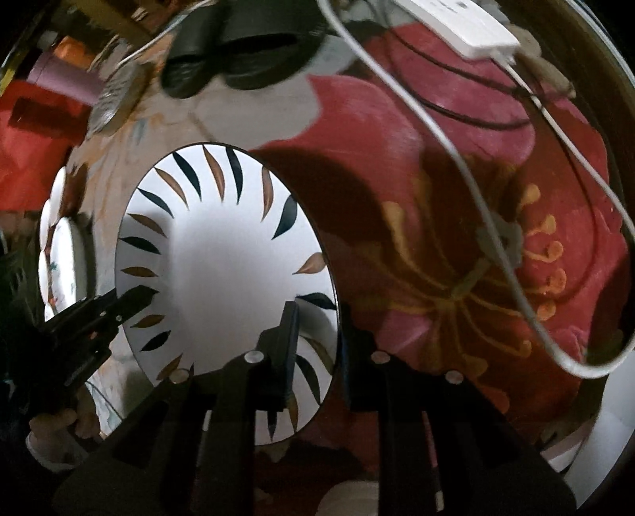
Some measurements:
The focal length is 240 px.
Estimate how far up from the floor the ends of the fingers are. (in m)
0.044 m.
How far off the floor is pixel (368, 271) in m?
0.000 m.
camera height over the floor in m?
0.171 m.
